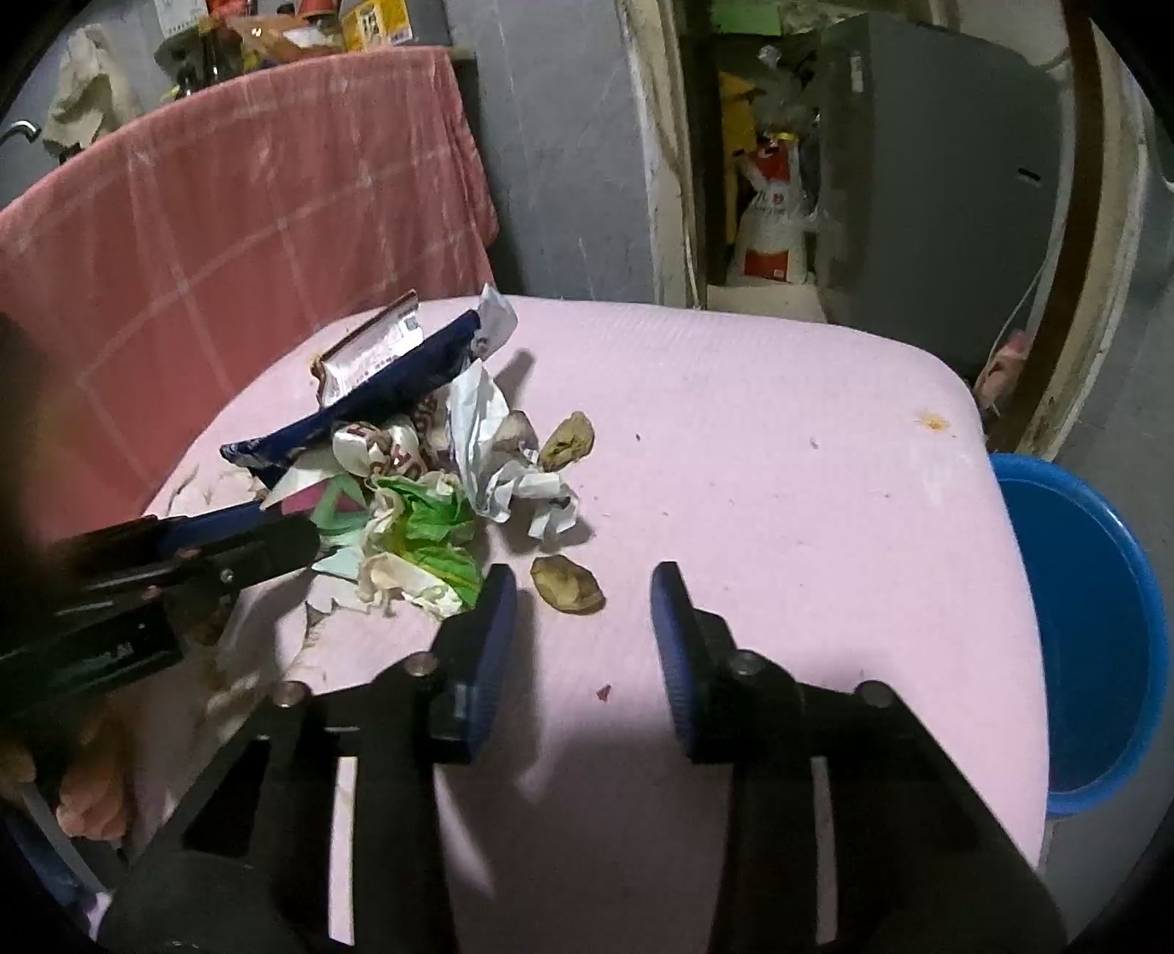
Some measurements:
What would you say the width of the brown scrap at (564, 584) is? Measure in cm. Answer in JSON. -> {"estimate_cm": 1.4}
I'd like the real length of the brown scrap at (564, 584), please. Measure in cm. Answer in JSON. -> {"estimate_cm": 2.4}
For my depth test, please say which of the brown scrap at (564, 584) and the pink checked cloth at (279, 203) is the farther object. Answer in JSON. -> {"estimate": "pink checked cloth"}
Quick check: how far is the brown scrap at (564, 584) from the pink checked cloth at (279, 203)? Measure in cm. Answer in JSON. -> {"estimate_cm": 37.0}
